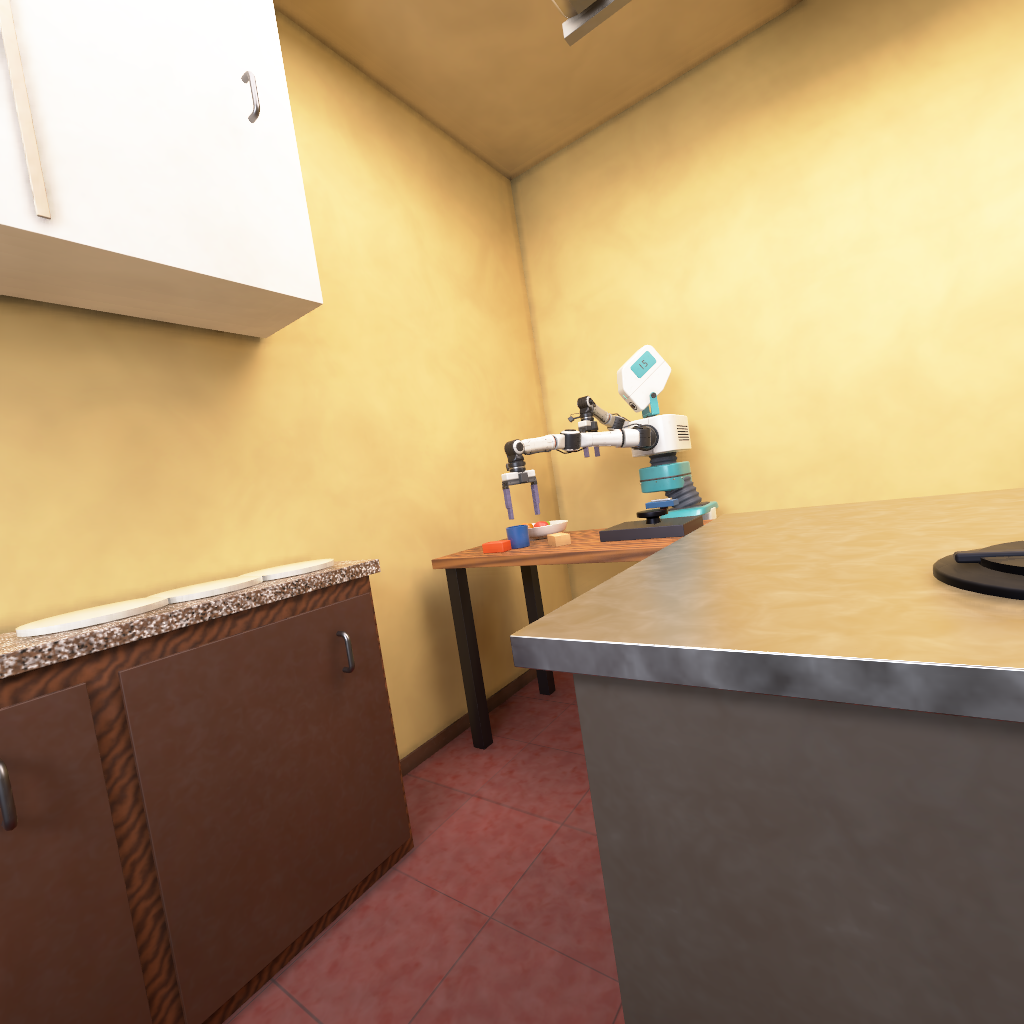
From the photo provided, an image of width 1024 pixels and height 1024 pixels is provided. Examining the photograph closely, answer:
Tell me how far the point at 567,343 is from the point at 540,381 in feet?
0.915

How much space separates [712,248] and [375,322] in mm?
1668

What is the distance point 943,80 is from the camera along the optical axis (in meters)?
1.865

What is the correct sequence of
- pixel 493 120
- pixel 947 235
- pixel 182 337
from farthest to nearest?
pixel 493 120 → pixel 947 235 → pixel 182 337

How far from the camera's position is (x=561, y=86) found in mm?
2333

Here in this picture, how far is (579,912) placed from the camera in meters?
1.182

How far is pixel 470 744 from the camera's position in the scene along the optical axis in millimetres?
2061

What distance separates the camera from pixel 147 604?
1.057m

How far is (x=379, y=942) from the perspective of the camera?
1.184 meters

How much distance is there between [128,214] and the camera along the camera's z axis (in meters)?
1.049

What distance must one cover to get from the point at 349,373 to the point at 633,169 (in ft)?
6.249

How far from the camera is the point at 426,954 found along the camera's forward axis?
113.3 cm

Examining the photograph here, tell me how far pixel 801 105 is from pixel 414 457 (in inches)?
89.46

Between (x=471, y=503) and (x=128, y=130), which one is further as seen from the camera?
(x=471, y=503)

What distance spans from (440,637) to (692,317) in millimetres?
2001

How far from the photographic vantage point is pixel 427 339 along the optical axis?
2.263 meters

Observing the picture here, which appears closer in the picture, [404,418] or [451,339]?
[404,418]

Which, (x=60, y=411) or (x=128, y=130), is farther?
(x=60, y=411)

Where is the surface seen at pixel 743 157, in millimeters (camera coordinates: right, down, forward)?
(1075, -1647, 2271)

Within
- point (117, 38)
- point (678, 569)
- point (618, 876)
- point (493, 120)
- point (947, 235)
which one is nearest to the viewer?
point (618, 876)

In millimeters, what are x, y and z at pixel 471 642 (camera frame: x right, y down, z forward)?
(-165, 533, 1997)

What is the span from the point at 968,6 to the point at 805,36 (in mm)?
541

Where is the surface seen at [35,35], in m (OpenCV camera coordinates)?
(-0.928, -0.928, 0.952)
